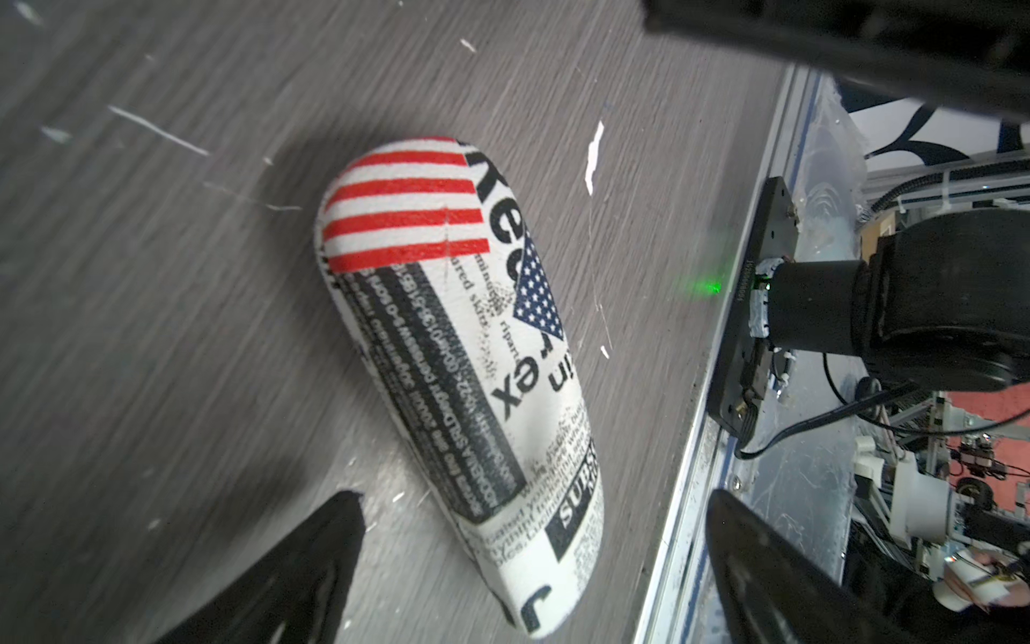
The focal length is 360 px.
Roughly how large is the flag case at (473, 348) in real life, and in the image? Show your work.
Actual span: about 14.2 cm
Edges: (375, 149), (587, 581)
Span in pixels = sqrt((587 - 375)^2 + (581 - 149)^2) = 481 px
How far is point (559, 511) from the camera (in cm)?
11.2
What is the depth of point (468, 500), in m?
0.096
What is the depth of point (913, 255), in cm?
20.5
